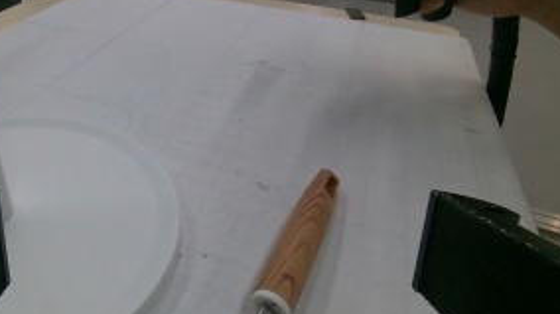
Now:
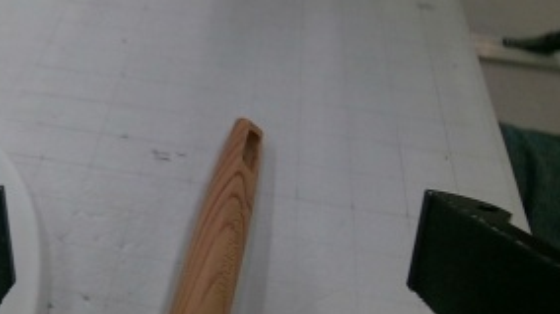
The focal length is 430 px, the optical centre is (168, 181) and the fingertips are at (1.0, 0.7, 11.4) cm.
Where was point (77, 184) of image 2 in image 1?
[203, 193]
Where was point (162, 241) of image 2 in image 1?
[261, 234]
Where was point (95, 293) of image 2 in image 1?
[211, 254]
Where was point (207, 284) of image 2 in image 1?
[297, 245]
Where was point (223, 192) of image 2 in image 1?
[310, 203]
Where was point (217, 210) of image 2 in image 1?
[305, 211]
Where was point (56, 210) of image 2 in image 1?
[187, 204]
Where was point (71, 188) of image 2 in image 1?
[199, 194]
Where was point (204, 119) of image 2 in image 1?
[296, 171]
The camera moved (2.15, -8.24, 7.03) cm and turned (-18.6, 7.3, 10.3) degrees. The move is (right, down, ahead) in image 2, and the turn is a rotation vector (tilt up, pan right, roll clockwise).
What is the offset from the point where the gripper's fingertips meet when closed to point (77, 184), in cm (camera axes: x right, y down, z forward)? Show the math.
In image 1: (203, 193)
Lens distortion: small
Corrected for the turn = (203, 193) rotated by (18.6, -7.3, -10.3) degrees = (137, 48)
Shift in y = 48 − 184 = -136 px
Pixels from centre = 48 − 181 = -133 px
Depth = (focal length × move down − pixels from centre × move ahead) / shift = (430 × (-8.24) − (-133) × 7.03) / (-136) = (-3543.2 − (-934.99)) / (-136) = -2608.21 / (-136) = 19.2 cm
Right of the camera = (x − centre x) × depth / focal length = (77 − 168) × 19.2 / 430 = -4.1 cm
Down from the camera = (y − centre y) × depth / focal length = (184 − 181) × 19.2 / 430 = 0.1 cm
From the fingertips = (right, down, depth) − fingertips = (-4.1, 0.1, 19.2) − (1.0, 0.7, 11.4) = (-5.1, -0.6, 7.8) cm
If I closed now, would that point be between the fingertips? no
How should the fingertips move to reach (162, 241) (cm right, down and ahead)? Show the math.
In image 1: (261, 234)
Lens distortion: small
Corrected for the turn = (261, 234) rotated by (18.6, -7.3, -10.3) degrees = (201, 81)
Shift in y = 81 − 241 = -160 px
Pixels from centre = 81 − 181 = -100 px
Depth = (focal length × move down − pixels from centre × move ahead) / shift = (430 × (-8.24) − (-100) × 7.03) / (-160) = (-3543.2 − (-703)) / (-160) = -2840.2 / (-160) = 17.8 cm
Right of the camera = (x − centre x) × depth / focal length = (162 − 168) × 17.8 / 430 = -0.2 cm
Down from the camera = (y − centre y) × depth / focal length = (241 − 181) × 17.8 / 430 = 2.5 cm
From the fingertips = (right, down, depth) − fingertips = (-0.2, 2.5, 17.8) − (1.0, 0.7, 11.4) = (-1.2, 1.8, 6.4) cm
If I closed now, would that point be between the fingertips? no
